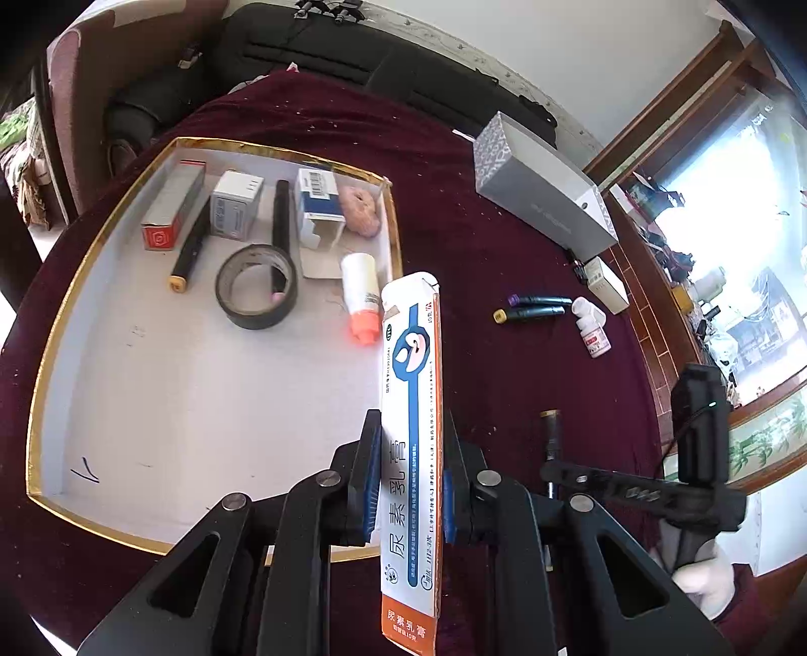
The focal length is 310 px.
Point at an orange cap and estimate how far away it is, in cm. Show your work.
Pixel: (365, 326)
Opposite edges: (365, 310), (365, 344)
Size in pixels = 344 - 310 = 34 px
Real size ≈ 2.5 cm
Distance = focal length × real size / size in pixels = 310 × 2.5 / 34 = 22.8 cm
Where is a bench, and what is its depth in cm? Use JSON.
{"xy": [505, 263], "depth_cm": 38.5}
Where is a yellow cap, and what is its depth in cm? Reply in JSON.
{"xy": [178, 284], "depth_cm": 17.0}
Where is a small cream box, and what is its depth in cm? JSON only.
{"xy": [608, 285], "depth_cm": 48.7}
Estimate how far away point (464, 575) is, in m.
0.176
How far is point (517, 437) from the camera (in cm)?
25.9
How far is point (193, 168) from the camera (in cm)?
19.2
